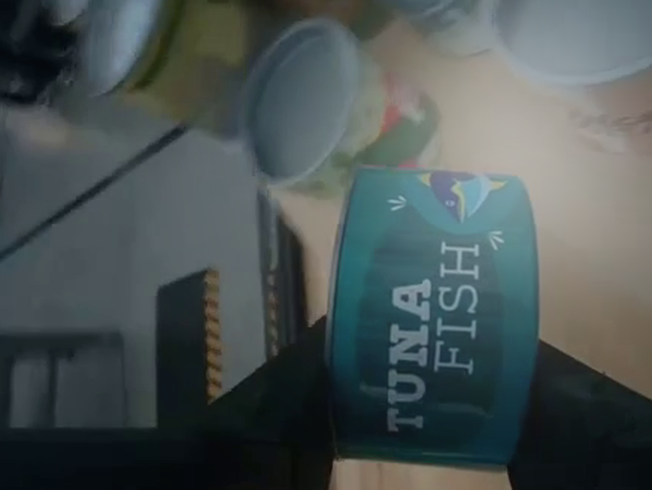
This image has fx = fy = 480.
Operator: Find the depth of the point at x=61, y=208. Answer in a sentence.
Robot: In camera coordinates, the point at x=61, y=208 has a depth of 328.4cm.
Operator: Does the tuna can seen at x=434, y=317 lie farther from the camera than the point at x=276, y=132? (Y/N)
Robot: N.
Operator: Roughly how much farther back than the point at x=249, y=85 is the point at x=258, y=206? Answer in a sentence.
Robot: The offset in depth of the point at x=258, y=206 relative to the point at x=249, y=85 is 168.9cm.
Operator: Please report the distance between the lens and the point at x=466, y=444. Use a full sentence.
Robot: The camera's distance to the point at x=466, y=444 comes out to 8.0cm.
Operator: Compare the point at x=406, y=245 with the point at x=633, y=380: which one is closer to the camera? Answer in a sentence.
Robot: Comparing the point at x=406, y=245 with the point at x=633, y=380, the nearer to the camera is the point at x=406, y=245.
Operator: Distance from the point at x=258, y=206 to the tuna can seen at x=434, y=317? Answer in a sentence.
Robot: The distance separating the tuna can seen at x=434, y=317 and the point at x=258, y=206 is roughly 184.4cm.
